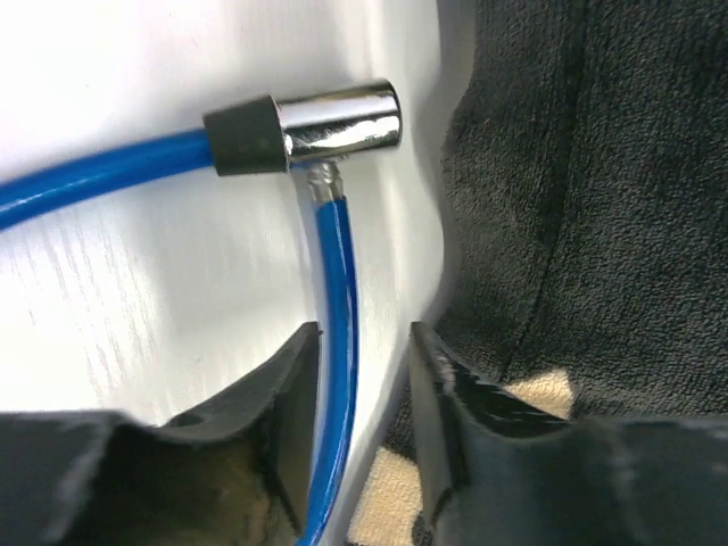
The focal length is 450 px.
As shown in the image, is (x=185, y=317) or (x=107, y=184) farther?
(x=185, y=317)

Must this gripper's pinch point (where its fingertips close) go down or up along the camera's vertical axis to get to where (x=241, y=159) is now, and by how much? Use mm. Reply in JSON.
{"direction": "up", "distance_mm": 53}

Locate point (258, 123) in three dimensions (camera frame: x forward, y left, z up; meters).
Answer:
(0.129, 0.033, 0.044)

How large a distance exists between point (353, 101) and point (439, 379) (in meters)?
0.089

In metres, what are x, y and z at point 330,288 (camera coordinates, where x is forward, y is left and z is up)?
(0.164, 0.015, -0.006)

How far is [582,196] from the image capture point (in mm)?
125

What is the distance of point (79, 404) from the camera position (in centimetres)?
13.8

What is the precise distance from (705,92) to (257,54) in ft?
0.407

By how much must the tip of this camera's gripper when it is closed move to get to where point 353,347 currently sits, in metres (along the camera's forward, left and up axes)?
(0.019, 0.004, -0.009)

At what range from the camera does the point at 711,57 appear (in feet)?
0.312

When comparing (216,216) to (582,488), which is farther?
(216,216)

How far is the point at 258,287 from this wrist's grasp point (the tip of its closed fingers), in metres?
0.040

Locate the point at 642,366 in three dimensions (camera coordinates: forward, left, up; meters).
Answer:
(0.123, -0.076, -0.026)

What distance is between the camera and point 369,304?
17.6 cm

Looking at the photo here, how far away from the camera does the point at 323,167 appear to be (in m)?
0.146

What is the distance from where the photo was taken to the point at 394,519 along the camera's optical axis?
17.4 cm

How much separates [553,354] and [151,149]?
0.137 m

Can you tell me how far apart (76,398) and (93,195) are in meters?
0.064

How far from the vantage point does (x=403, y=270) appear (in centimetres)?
17.9

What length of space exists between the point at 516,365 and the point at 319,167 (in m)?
0.095

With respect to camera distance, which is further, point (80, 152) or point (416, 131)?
point (416, 131)

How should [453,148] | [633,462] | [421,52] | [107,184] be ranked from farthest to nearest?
1. [421,52]
2. [453,148]
3. [107,184]
4. [633,462]

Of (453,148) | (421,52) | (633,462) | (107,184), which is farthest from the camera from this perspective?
(421,52)

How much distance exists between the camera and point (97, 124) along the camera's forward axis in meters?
0.128

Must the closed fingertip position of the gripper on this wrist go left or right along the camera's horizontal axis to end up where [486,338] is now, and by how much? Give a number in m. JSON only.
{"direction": "right", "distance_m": 0.045}

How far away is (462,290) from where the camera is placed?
18.1 cm

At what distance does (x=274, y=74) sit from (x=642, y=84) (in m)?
0.107
